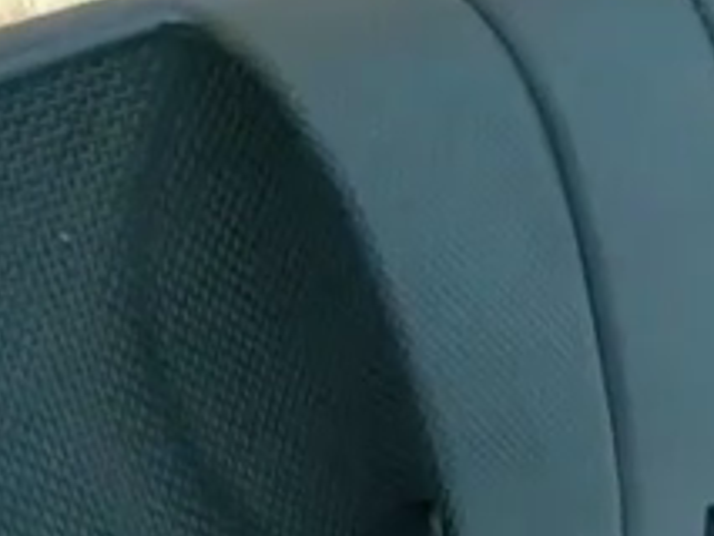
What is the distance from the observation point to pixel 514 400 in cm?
11.8

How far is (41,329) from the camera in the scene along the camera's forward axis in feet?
0.385

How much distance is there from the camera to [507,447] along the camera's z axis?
11.8 cm

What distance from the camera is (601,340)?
12.3cm

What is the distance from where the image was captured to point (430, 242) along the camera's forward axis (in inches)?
4.44

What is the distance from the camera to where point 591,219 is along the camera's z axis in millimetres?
120
